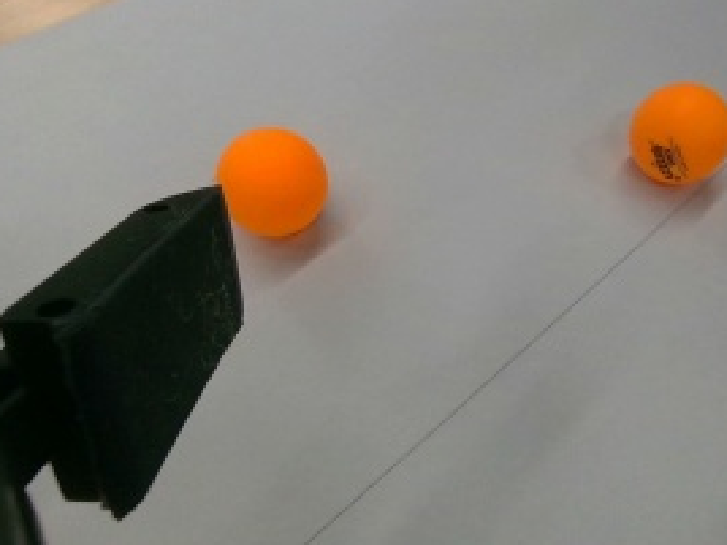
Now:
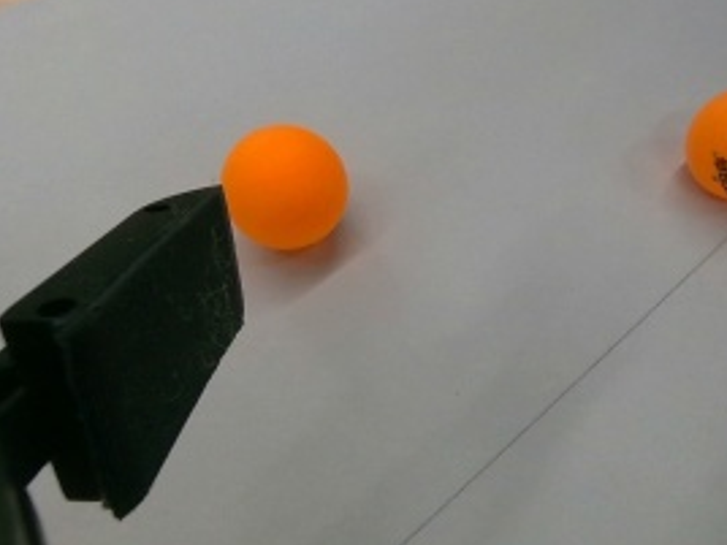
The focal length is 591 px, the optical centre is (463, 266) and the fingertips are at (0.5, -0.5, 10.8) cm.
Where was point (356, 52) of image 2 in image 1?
[338, 66]
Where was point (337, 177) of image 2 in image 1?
[319, 172]
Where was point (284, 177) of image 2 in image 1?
[272, 173]
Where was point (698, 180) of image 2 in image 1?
[641, 167]
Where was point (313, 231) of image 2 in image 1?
[297, 220]
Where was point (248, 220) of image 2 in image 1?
[239, 211]
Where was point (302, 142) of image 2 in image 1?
[287, 142]
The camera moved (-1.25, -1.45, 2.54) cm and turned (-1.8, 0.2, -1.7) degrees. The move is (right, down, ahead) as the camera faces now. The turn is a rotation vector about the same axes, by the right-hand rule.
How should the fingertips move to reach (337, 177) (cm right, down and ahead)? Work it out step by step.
Same point in image 1: (319, 172)
Lens distortion: small
With the camera's turn undone = (319, 172) rotated by (1.8, -0.2, 1.7) degrees = (319, 148)
Shift in y = 148 - 177 = -29 px
Pixels from centre = 148 - 266 = -118 px
Depth = (focal length · move down - pixels from centre · move ahead) / shift = (591 · (-1.45) - (-118) · 2.54) / (-29) = (-856.95 - (-299.72)) / (-29) = -557.23 / (-29) = 19.2 cm
Right of the camera = (x - centre x) · depth / focal length = (337 - 463) · 19.2 / 591 = -4.1 cm
Down from the camera = (y - centre y) · depth / focal length = (177 - 266) · 19.2 / 591 = -2.9 cm
Offset = (right, down, depth) - fingertips = (-4.1, -2.9, 19.2) - (0.5, -0.5, 10.8) = (-4.6, -2.4, 8.4) cm
Between the fingers? no
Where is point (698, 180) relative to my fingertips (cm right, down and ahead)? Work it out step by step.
Same point in image 1: (641, 167)
Lens distortion: small
With the camera's turn undone = (641, 167) rotated by (1.8, -0.2, 1.7) degrees = (643, 153)
Shift in x = 643 - 698 = -55 px
Pixels from centre = 643 - 463 = 180 px
Depth = (focal length · move right - pixels from centre · move ahead) / shift = (591 · (-1.25) - 180 · 2.54) / (-55) = (-738.75 - 457.2) / (-55) = -1195.95 / (-55) = 21.7 cm
Right of the camera = (x - centre x) · depth / focal length = (698 - 463) · 21.7 / 591 = 8.6 cm
Down from the camera = (y - centre y) · depth / focal length = (180 - 266) · 21.7 / 591 = -3.2 cm
Offset = (right, down, depth) - fingertips = (8.6, -3.2, 21.7) - (0.5, -0.5, 10.8) = (8.1, -2.7, 10.9) cm
Between the fingers? no
